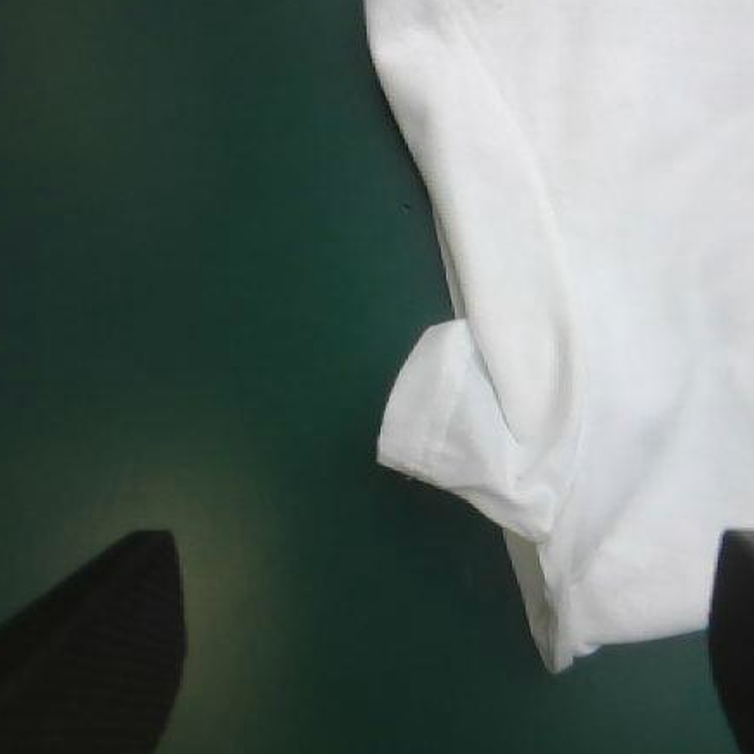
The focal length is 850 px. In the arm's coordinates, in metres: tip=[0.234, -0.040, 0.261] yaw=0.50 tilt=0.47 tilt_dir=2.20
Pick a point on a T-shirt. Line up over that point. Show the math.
T-shirt: at (718, 208)
Spot straight below the gripper: (482, 514)
Gap right in the picture ≈ 0.085 m
Gap up in the picture ≈ 0.102 m
Picture right, in the arm's axes = (cos(yaw), sin(yaw)) = (cos(0.50), sin(0.50)) = (0.878, 0.479)
Picture up, in the arm's axes = (-sin(yaw), cos(yaw)) = (-0.479, 0.878)
Move = gap right * picture right + gap up * picture up = 0.085 * (0.878, 0.479) + 0.102 * (-0.479, 0.878) = (0.026, 0.130) m
New position = tip + move = (0.234, -0.040) + (0.026, 0.130) = (0.260, 0.090) m
Length of the move = sqrt(0.026^2 + 0.130^2) = 0.133 m
Lined up to begin with (within 0.02 m)? 0.133 >= 0.02, so no
